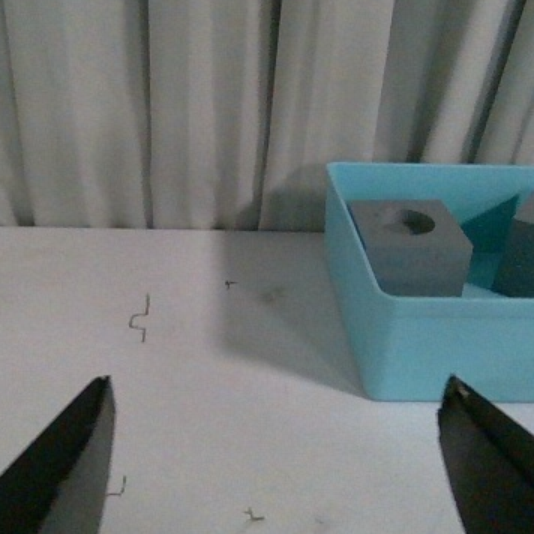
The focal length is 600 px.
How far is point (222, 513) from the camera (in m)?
0.375
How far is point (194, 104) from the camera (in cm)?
58.4
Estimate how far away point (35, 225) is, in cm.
68.3
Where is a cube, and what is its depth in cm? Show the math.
Pixel: (417, 248)
Edges: (365, 248), (471, 248)
Apparent size = 471 - 365 = 106 px
Actual size ~ 8.7 cm
Distance = focal length * actual size / apparent size = 600 * 8.7 / 106 = 49.2 cm
